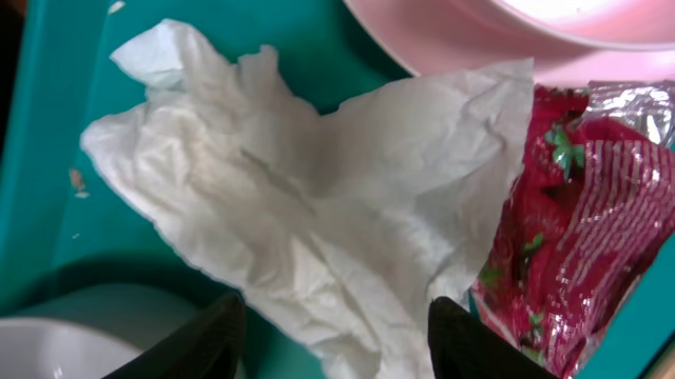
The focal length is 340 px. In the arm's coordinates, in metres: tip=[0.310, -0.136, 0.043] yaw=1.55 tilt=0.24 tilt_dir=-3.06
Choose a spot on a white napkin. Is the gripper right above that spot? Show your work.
White napkin: pixel (331, 211)
Going straight down, the gripper lands at: (337, 280)
Error right in the picture ≈ -0.001 m
Error up in the picture ≈ 0.023 m
Picture right, in the arm's axes = (cos(yaw), sin(yaw)) = (cos(1.55), sin(1.55)) = (0.021, 1.000)
Picture up, in the arm's axes = (-sin(yaw), cos(yaw)) = (-1.000, 0.021)
Move = error right × picture right + error up × picture up = -0.001 × (0.021, 1.000) + 0.023 × (-1.000, 0.021) = (-0.023, -0.001) m
Target = tip + move = (0.310, -0.136) + (-0.023, -0.001) = (0.287, -0.137) m
Distance to move = √((-0.023)² + (-0.001)²) = 0.023 m
Lined up (within 0.02 m)? 0.023 ≥ 0.02, so no
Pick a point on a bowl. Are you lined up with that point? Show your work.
Bowl: pixel (598, 24)
Going straight down, the gripper lands at: (337, 280)
Error right in the picture ≈ 0.083 m
Error up in the picture ≈ 0.083 m
Picture right, in the arm's axes = (cos(yaw), sin(yaw)) = (cos(1.55), sin(1.55)) = (0.021, 1.000)
Picture up, in the arm's axes = (-sin(yaw), cos(yaw)) = (-1.000, 0.021)
Move = error right × picture right + error up × picture up = 0.083 × (0.021, 1.000) + 0.083 × (-1.000, 0.021) = (-0.081, 0.085) m
Target = tip + move = (0.310, -0.136) + (-0.081, 0.085) = (0.229, -0.051) m
Distance to move = √((-0.081)² + 0.085²) = 0.117 m
Lined up (within 0.02 m)? 0.117 ≥ 0.02, so no
